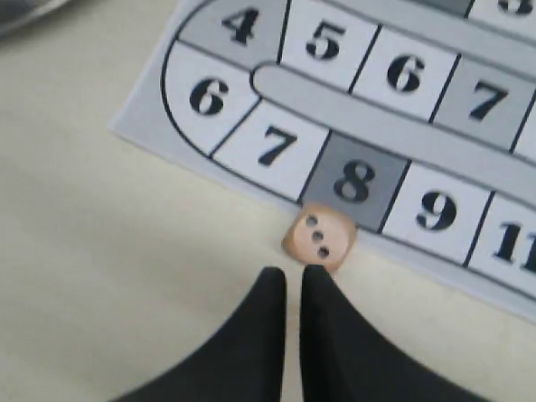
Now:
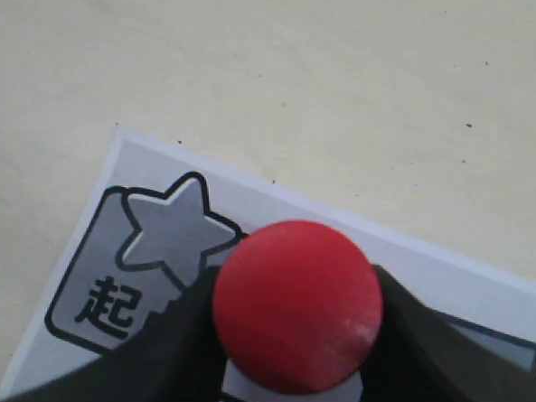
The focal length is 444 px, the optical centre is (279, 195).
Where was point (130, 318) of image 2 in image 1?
out of view
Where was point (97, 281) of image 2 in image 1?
out of view
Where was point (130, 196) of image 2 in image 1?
out of view
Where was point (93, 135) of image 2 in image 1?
out of view
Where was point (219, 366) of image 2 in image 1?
on the gripper
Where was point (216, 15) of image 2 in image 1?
out of view
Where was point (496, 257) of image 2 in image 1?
out of view
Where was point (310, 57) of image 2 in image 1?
out of view
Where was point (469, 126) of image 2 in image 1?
out of view
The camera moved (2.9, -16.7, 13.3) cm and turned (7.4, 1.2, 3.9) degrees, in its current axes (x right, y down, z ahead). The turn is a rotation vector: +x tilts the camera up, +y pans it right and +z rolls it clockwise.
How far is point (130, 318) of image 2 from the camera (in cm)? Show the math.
Match in image 1: out of view, so can't triangulate
Depth ≈ 13.9 cm
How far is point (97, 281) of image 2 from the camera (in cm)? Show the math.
Match in image 1: out of view, so can't triangulate
Depth ≈ 14.2 cm
